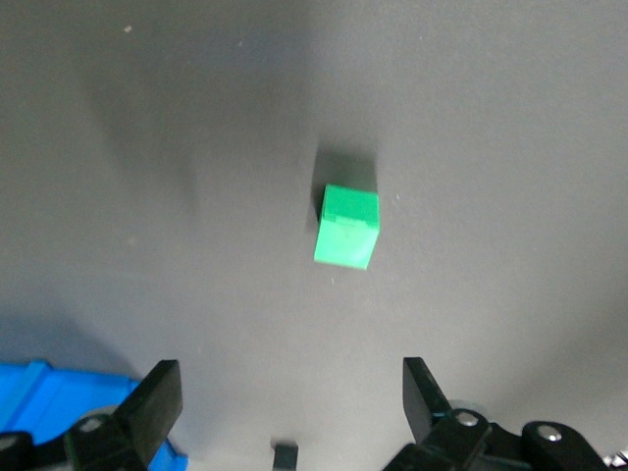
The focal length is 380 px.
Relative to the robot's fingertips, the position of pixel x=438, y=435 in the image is lower.
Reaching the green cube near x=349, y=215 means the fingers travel 1.2 in to the right, 2.8 in up and 2.7 in forward.
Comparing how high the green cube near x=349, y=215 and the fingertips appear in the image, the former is higher.
